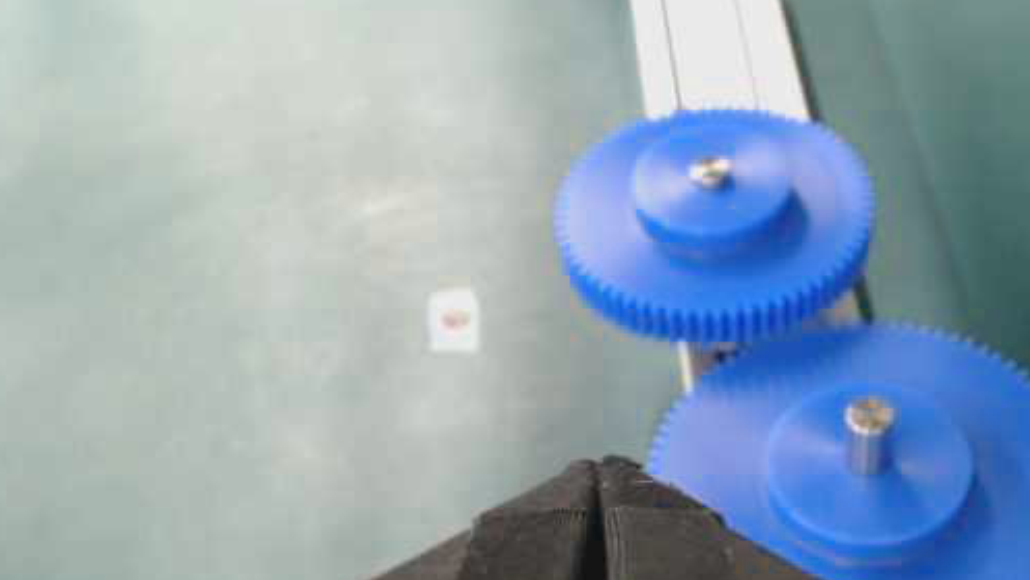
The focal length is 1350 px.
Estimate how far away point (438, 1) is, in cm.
61.3
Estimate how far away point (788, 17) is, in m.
0.574
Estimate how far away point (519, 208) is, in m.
0.522
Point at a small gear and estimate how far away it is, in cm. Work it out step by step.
Position in the image: (711, 224)
Edges: (556, 226), (871, 226)
Size in pixels = 871 − 556 = 315 px
Real size ≈ 9.5 cm
Depth = focal length × real size ÷ size in pixels = 1350 × 9.5 ÷ 315 = 40.7 cm
